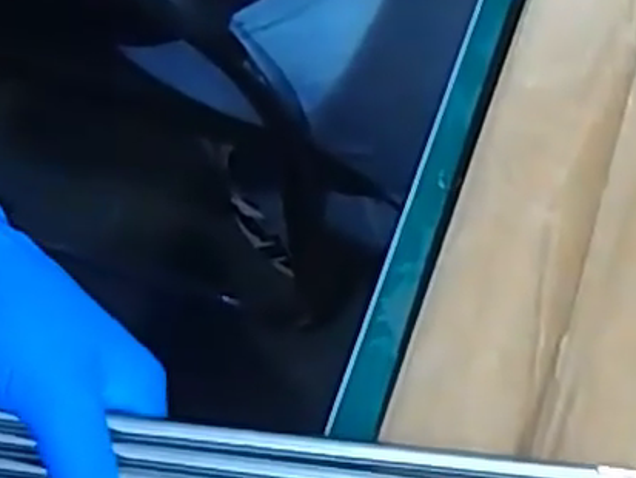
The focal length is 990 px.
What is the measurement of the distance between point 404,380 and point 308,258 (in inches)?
30.20

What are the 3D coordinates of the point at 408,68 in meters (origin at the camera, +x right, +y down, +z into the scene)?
(0.060, -0.113, 0.648)

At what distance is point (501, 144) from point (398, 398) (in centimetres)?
10.0

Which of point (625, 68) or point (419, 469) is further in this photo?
point (625, 68)

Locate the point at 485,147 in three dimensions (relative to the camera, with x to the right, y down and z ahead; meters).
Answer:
(0.062, -0.034, 0.357)

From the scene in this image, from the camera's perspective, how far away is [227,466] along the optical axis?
320mm

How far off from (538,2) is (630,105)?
0.054 meters

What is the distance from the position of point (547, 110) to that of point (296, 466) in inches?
6.33

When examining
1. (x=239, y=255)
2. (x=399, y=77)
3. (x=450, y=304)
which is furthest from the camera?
(x=239, y=255)

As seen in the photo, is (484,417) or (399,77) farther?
(399,77)

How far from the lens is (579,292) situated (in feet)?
1.144

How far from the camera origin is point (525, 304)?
0.347m

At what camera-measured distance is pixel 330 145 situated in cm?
67.9

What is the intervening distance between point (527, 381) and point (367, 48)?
356mm

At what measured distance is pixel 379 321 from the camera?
0.349 m

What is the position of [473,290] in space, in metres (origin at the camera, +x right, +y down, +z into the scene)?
(0.055, 0.018, 0.345)

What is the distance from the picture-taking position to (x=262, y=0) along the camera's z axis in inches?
24.02

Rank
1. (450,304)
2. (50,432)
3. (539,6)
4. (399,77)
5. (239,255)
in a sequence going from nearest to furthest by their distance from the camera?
(50,432) < (450,304) < (539,6) < (399,77) < (239,255)

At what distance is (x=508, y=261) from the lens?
35.0 centimetres

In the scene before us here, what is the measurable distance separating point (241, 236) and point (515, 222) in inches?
31.10

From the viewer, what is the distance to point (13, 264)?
1.036ft

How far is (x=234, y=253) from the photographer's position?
1.126 m

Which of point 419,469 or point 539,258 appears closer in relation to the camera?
point 419,469
